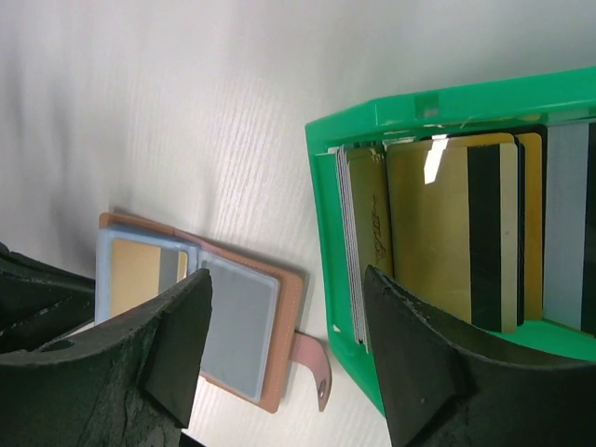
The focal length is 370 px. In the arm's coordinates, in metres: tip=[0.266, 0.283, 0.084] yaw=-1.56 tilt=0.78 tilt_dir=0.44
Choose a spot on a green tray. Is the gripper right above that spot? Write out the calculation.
Green tray: pixel (551, 98)
Where the gripper would land: (334, 241)
Gap right in the picture ≈ 0.083 m
Gap up in the picture ≈ 0.065 m
Picture right, in the arm's axes = (cos(yaw), sin(yaw)) = (cos(-1.56), sin(-1.56)) = (0.011, -1.000)
Picture up, in the arm's axes = (-sin(yaw), cos(yaw)) = (1.000, 0.011)
Move = gap right * picture right + gap up * picture up = 0.083 * (0.011, -1.000) + 0.065 * (1.000, 0.011) = (0.066, -0.082) m
Target = tip + move = (0.266, 0.283) + (0.066, -0.082) = (0.332, 0.201) m
Distance to move = sqrt(0.066^2 + (-0.082)^2) = 0.105 m
Lined up (within 0.02 m)? 0.105 >= 0.02, so no
